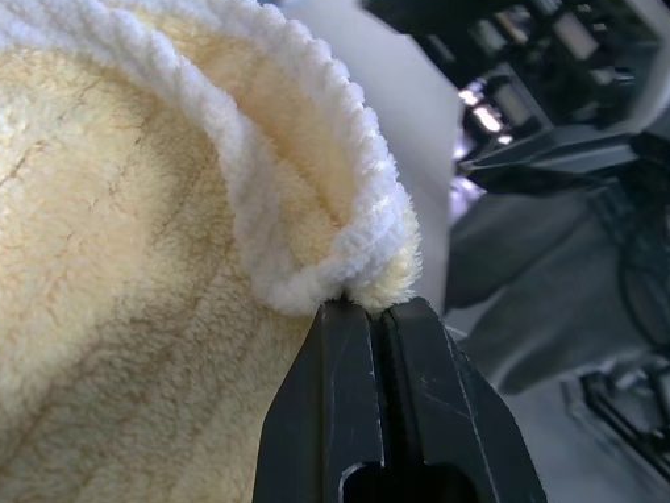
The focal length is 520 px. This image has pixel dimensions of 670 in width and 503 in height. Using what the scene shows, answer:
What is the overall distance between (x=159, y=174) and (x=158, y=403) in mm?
44

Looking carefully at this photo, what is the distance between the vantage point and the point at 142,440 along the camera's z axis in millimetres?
86

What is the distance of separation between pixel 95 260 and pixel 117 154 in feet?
0.07

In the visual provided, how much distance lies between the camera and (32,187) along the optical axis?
9.1 cm

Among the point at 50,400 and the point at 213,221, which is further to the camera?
the point at 213,221

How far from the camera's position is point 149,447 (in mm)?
86

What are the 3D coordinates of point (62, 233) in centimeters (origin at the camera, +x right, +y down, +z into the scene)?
(-4.9, -0.3, 9.1)

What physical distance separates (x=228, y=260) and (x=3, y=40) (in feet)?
0.19

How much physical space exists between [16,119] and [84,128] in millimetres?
12

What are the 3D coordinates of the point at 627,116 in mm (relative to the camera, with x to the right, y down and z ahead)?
(106, -49, 191)

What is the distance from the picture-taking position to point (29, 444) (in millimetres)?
79

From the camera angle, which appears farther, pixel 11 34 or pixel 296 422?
pixel 11 34

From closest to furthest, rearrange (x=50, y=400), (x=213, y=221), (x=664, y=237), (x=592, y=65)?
1. (x=50, y=400)
2. (x=213, y=221)
3. (x=592, y=65)
4. (x=664, y=237)

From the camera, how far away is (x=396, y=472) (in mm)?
63

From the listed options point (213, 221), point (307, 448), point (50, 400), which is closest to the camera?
point (307, 448)

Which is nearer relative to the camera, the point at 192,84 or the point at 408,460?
the point at 408,460

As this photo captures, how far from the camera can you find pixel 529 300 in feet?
3.21

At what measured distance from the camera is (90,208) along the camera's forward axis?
0.10 metres

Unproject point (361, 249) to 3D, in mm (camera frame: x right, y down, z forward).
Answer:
(4, 0, 82)

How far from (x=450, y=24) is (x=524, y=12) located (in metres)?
0.03

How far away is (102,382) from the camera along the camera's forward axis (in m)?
0.09

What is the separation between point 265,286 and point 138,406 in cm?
3.0

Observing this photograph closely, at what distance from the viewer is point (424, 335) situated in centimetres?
7.4
